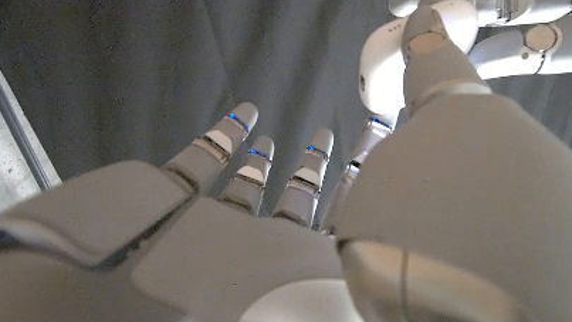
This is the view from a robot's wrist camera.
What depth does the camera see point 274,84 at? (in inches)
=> 24.8
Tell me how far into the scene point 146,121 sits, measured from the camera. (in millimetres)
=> 647
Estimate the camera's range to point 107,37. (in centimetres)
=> 57.1
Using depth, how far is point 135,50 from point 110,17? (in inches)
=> 2.3
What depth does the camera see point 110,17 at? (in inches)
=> 21.9
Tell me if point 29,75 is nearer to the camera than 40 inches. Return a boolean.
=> True
